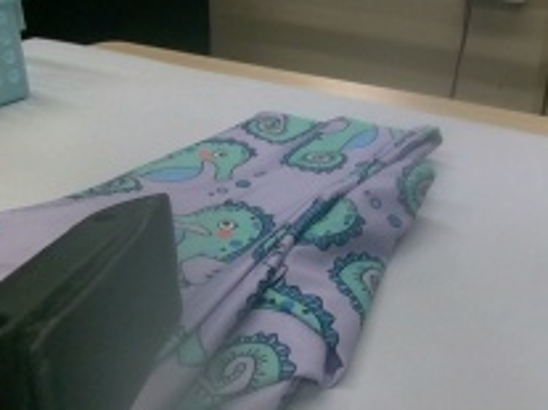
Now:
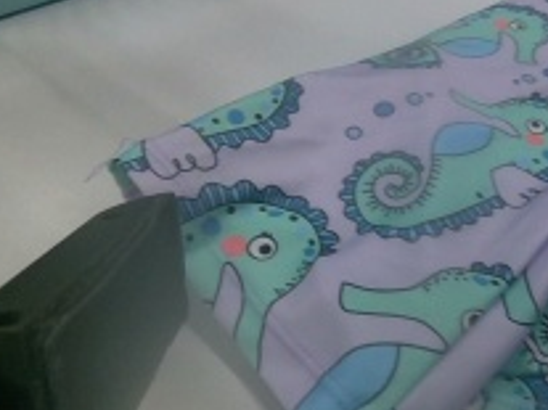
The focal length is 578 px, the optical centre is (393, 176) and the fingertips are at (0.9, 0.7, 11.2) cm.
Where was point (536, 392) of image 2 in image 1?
out of view
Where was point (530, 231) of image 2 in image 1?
[205, 298]
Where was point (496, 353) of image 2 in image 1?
[171, 394]
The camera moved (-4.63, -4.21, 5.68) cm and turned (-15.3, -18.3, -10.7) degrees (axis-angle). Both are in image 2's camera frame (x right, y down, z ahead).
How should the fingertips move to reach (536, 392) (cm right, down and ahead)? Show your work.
In image 1: out of view, so can't triangulate
Estimated depth: about 16.2 cm
Right of the camera = (x - centre x) * depth / focal length = (536 - 393) * 16.2 / 578 = 4.0 cm
Down from the camera = (y - centre y) * depth / focal length = (392 - 176) * 16.2 / 578 = 6.1 cm
Offset = (right, down, depth) - fingertips = (4.0, 6.1, 16.2) - (0.9, 0.7, 11.2) = (3.1, 5.4, 5.0) cm
Between the fingers? no
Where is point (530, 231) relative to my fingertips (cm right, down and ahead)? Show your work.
In image 1: (205, 298)
Lens distortion: small
Without the rotation = (205, 298) rotated by (15.3, 18.3, 10.7) degrees = (393, 121)
Shift in x = 393 - 530 = -137 px
Pixels from centre = 393 - 393 = 0 px
Depth = (focal length * move right - pixels from centre * move ahead) / shift = (578 * (-4.63) - 0 * 5.68) / (-137) = (-2676.14 - 0) / (-137) = -2676.14 / (-137) = 19.5 cm
Right of the camera = (x - centre x) * depth / focal length = (530 - 393) * 19.5 / 578 = 4.6 cm
Down from the camera = (y - centre y) * depth / focal length = (231 - 176) * 19.5 / 578 = 1.9 cm
Offset = (right, down, depth) - fingertips = (4.6, 1.9, 19.5) - (0.9, 0.7, 11.2) = (3.7, 1.2, 8.3) cm
Between the fingers? no
